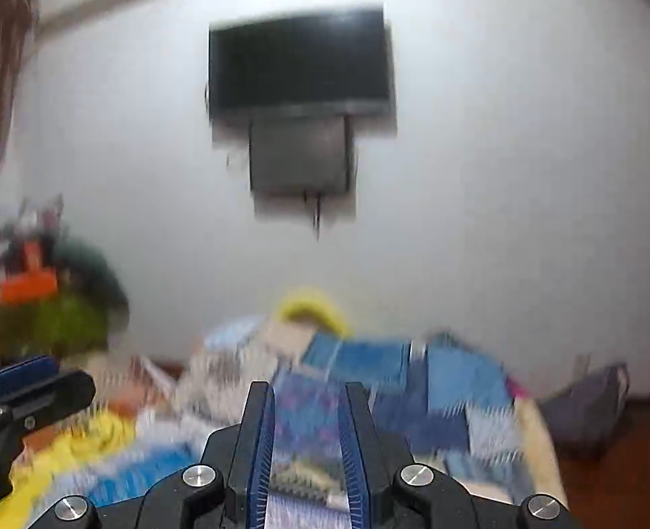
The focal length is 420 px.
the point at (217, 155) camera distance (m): 1.68
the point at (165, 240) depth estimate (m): 1.78
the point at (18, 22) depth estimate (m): 1.62
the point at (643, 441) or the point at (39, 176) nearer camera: point at (643, 441)
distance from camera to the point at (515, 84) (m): 1.42
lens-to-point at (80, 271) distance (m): 1.63
